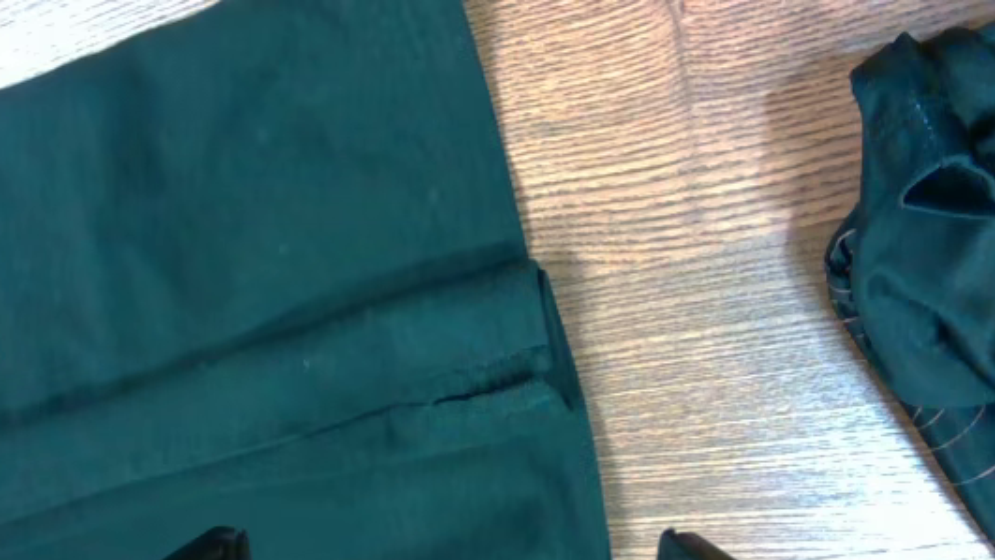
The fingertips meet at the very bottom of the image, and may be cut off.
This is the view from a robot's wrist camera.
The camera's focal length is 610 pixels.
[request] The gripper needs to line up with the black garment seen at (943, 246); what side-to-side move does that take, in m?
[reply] right by 0.134 meters
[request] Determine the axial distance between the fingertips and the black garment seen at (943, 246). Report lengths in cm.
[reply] 8.9 centimeters
